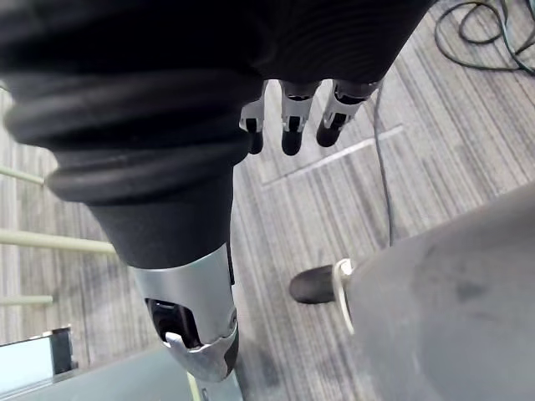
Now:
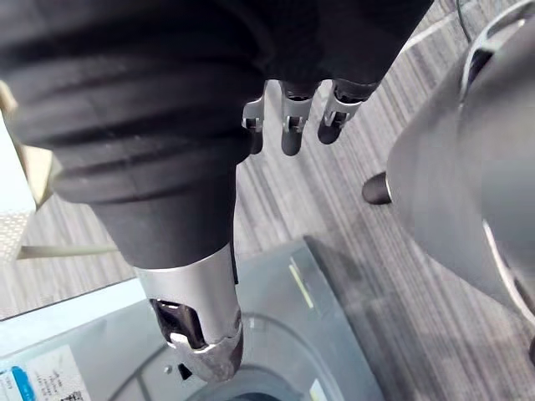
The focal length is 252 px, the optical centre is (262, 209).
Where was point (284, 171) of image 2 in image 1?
hidden
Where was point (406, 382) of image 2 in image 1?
out of view
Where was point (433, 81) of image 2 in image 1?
[361, 189]
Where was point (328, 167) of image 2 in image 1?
[261, 251]
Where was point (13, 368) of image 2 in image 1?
out of view
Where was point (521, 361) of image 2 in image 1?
out of view
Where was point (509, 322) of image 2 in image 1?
out of view
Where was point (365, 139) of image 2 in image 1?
[298, 230]
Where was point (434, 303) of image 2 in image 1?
out of view
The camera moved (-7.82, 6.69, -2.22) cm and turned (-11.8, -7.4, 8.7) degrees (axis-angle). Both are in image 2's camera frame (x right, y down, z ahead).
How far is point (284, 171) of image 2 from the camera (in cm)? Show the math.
In image 1: hidden, so can't triangulate
Estimated depth ≈ 63.2 cm
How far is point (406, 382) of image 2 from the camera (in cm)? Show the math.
In image 1: out of view, so can't triangulate
Estimated depth ≈ 53.0 cm
